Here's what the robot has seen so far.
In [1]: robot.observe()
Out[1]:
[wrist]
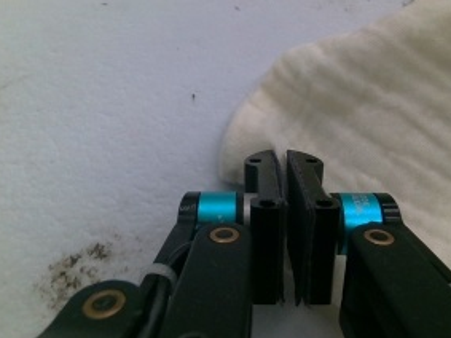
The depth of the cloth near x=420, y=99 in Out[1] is 0.111 m.
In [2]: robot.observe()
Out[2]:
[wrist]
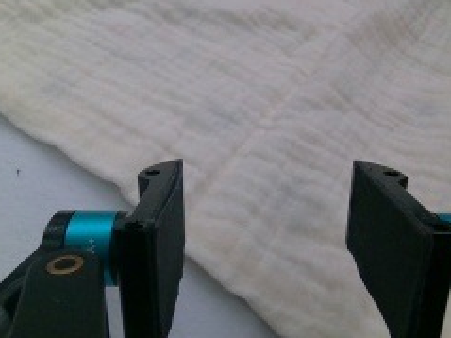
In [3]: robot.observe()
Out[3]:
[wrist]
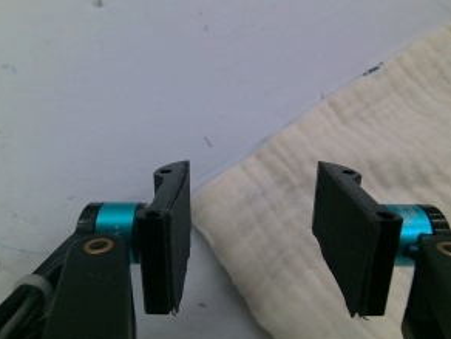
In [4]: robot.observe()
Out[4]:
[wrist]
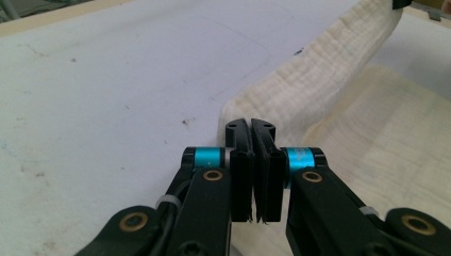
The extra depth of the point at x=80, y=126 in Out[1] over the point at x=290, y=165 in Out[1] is 0.030 m.
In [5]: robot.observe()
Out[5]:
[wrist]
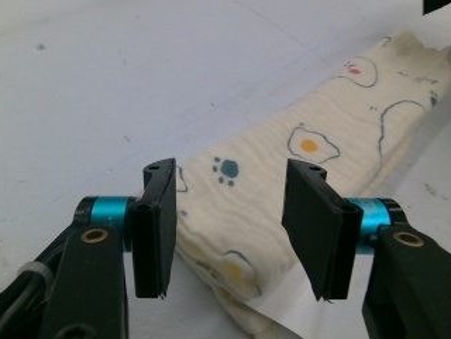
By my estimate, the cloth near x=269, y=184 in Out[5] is 0.156 m from the camera.
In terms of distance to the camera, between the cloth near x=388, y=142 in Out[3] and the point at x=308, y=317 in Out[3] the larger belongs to the cloth near x=388, y=142 in Out[3].
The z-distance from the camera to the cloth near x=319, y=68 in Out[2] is 0.205 m.
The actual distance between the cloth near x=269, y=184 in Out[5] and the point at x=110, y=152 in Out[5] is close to 0.090 m.
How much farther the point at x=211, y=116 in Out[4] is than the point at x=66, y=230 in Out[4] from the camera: 0.075 m.
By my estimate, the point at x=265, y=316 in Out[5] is 0.138 m from the camera.
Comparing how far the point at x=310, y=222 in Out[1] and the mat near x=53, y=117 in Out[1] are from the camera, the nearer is the point at x=310, y=222 in Out[1].
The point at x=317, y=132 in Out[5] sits 0.189 m from the camera.
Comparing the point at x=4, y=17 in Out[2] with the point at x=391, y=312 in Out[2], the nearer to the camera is the point at x=391, y=312 in Out[2].
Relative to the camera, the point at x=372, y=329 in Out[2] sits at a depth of 0.130 m.
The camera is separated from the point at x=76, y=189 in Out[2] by 0.153 m.
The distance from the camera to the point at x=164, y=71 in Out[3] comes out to 0.162 m.
